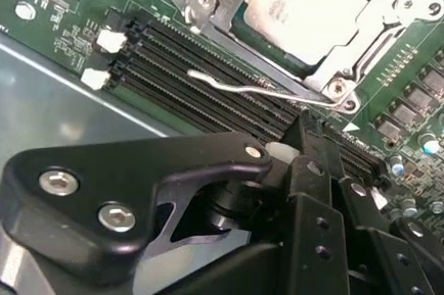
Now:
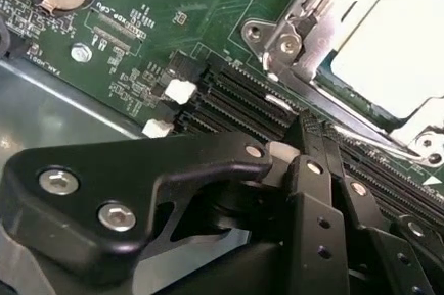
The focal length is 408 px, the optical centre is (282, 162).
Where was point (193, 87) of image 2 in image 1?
[123, 38]
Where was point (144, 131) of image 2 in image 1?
[83, 79]
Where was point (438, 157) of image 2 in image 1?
[353, 104]
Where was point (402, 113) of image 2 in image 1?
[312, 60]
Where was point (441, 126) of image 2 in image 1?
[349, 72]
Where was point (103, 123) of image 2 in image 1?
[52, 77]
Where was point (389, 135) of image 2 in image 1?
[304, 82]
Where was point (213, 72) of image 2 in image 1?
[139, 24]
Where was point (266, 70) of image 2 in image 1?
[188, 23]
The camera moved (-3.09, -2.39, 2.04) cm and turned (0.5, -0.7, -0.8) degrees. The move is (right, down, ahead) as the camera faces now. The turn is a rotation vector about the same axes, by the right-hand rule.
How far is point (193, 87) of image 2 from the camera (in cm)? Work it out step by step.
In image 1: (123, 38)
Lens distortion: small
Without the rotation = (123, 38) rotated by (-0.5, 0.7, 0.8) degrees = (131, 40)
Disparity in x = 131 - 193 = -62 px
Pixels from centre = 131 - 282 = -151 px
Depth = (focal length × move right - pixels from centre × move ahead) / disparity = (408 × (-3.09) - (-151) × 2.04) / (-62) = (-1260.72 - (-308.04)) / (-62) = -952.68 / (-62) = 15.4 cm
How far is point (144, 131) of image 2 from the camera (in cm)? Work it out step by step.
In image 1: (83, 79)
Lens distortion: small
Without the rotation = (83, 79) rotated by (-0.5, 0.7, 0.8) degrees = (91, 80)
Disparity in x = 91 - 144 = -53 px
Pixels from centre = 91 - 282 = -191 px
Depth = (focal length × move right - pixels from centre × move ahead) / disparity = (408 × (-3.09) - (-191) × 2.04) / (-53) = (-1260.72 - (-389.64)) / (-53) = -871.08 / (-53) = 16.4 cm
